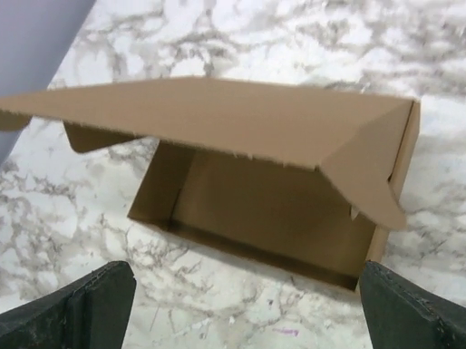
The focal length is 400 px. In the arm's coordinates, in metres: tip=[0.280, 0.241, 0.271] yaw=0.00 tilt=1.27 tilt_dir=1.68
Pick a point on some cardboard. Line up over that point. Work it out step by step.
Cardboard: pixel (276, 176)
Spot straight below the gripper: (348, 333)
Gap right in the image ≈ -0.064 m
Gap up in the image ≈ 0.173 m
Image right, in the arm's axes = (cos(yaw), sin(yaw)) = (cos(0.00), sin(0.00)) = (1.000, 0.000)
Image up, in the arm's axes = (-sin(yaw), cos(yaw)) = (0.000, 1.000)
Move = gap right × image right + gap up × image up = -0.064 × (1.000, 0.000) + 0.173 × (0.000, 1.000) = (-0.064, 0.173) m
Target = tip + move = (0.280, 0.241) + (-0.064, 0.173) = (0.216, 0.414) m
Length of the move = √((-0.064)² + 0.173²) = 0.184 m
Already lined up (within 0.02 m)? 0.184 ≥ 0.02, so no
